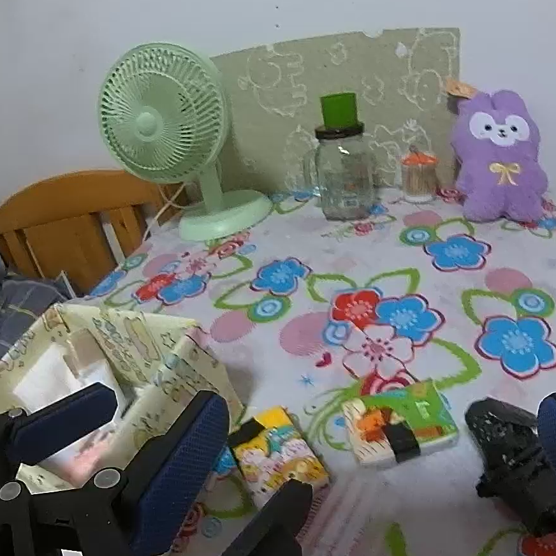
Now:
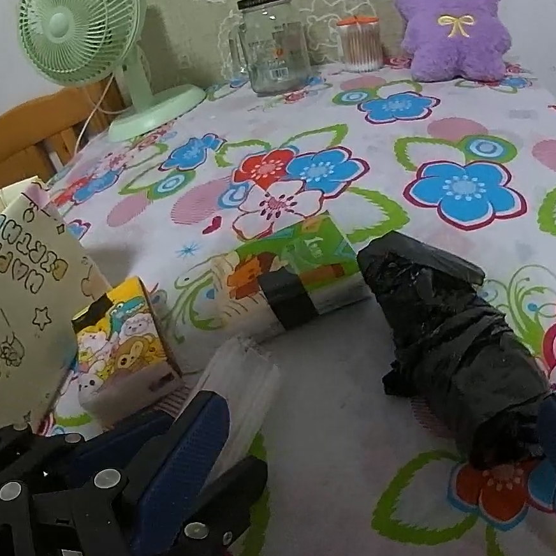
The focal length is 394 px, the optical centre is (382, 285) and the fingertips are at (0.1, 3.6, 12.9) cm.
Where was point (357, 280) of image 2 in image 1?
[451, 437]
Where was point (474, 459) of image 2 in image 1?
[536, 531]
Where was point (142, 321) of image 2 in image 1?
[299, 446]
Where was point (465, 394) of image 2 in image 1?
[532, 497]
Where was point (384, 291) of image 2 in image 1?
[483, 439]
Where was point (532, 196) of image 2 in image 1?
out of view
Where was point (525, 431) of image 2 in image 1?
out of view
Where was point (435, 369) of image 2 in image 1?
[513, 482]
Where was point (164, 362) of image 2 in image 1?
[326, 477]
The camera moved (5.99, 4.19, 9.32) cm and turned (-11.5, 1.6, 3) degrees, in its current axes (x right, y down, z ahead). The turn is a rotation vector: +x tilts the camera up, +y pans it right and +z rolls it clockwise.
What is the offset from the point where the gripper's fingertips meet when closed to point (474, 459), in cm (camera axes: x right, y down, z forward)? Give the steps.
Same point in image 1: (536, 531)
Lens distortion: too large to triangulate
Depth ≈ 11.7 cm
Right of the camera ≈ 3.0 cm
Down from the camera ≈ 5.7 cm
Offset = (right, down, depth) − fingertips = (3.0, 5.7, 11.7) − (0.1, 3.6, 12.9) = (2.9, 2.1, -1.2) cm
Between the fingers? maybe
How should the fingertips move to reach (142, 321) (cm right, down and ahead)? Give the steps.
Same point in image 1: (299, 446)
Lens distortion: too large to triangulate
Depth ≈ 16.8 cm
Right of the camera ≈ -11.8 cm
Down from the camera ≈ 1.8 cm
Offset = (right, down, depth) − fingertips = (-11.8, 1.8, 16.8) − (0.1, 3.6, 12.9) = (-11.9, -1.8, 3.9) cm
Between the fingers? no
